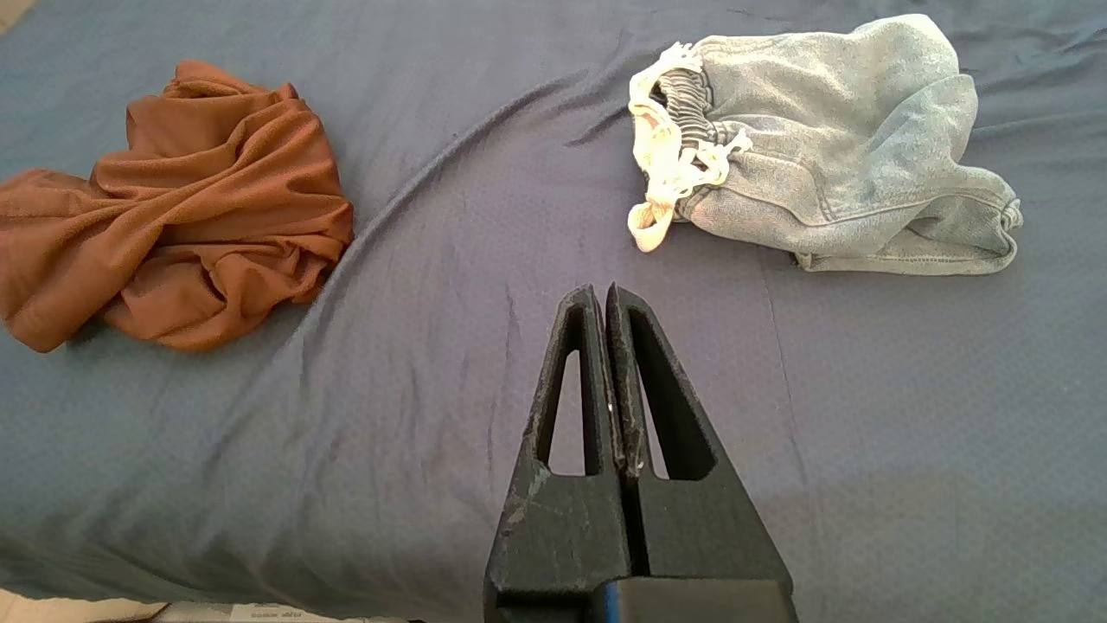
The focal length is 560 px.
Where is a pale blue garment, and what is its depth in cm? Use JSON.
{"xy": [847, 147], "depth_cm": 35.5}
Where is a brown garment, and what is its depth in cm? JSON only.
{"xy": [186, 202], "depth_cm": 38.2}
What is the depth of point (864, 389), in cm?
33.9
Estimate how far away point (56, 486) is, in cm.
38.2
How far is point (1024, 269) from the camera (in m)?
0.363
